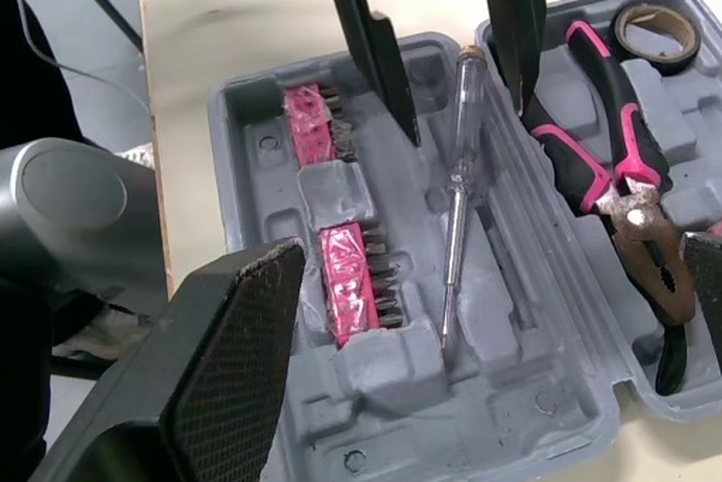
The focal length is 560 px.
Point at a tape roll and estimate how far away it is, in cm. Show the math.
Location: (660, 19)
Edge pixels: (614, 21), (697, 53)
Span in pixels = √((697 - 614)² + (53 - 21)²) = 89 px
Actual span ≈ 4.2 cm
Distance from the camera = focal length × actual span / span in pixels = 560 × 4.2 / 89 = 26.4 cm
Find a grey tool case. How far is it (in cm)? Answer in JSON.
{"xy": [396, 436], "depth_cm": 19.2}
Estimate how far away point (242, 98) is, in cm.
25.1
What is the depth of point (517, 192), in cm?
22.1
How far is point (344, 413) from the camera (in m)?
0.191
